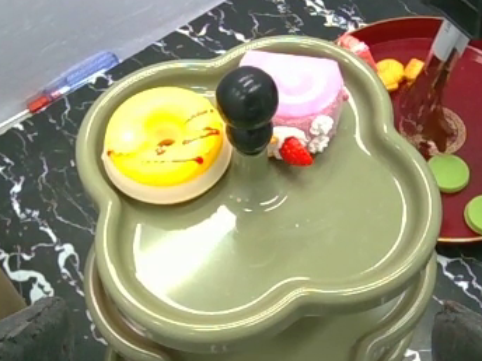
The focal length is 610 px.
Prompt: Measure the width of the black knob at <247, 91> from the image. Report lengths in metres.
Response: 0.026m

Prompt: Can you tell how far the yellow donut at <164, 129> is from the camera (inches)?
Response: 12.7in

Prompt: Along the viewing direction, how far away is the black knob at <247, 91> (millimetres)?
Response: 269mm

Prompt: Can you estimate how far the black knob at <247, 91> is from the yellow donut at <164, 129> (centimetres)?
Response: 7.0cm

